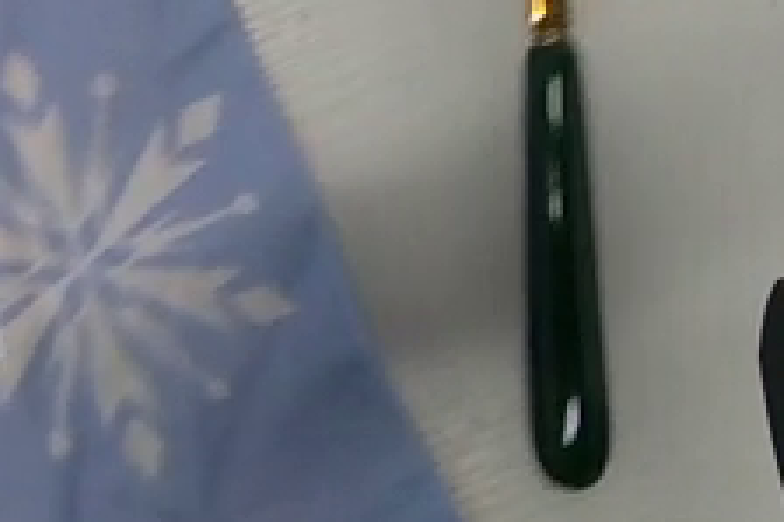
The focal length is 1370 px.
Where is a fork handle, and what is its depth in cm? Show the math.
Position in the image: (568, 397)
Opposite edges: (543, 41), (575, 488)
Span in the image = √((575 − 543)² + (488 − 41)²) = 448 px
True span ≈ 8.4 cm
Depth = focal length × true span / span in the image = 1370 × 8.4 / 448 = 25.7 cm
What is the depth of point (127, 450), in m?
0.25
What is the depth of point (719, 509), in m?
0.26
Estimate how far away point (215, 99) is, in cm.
24.9
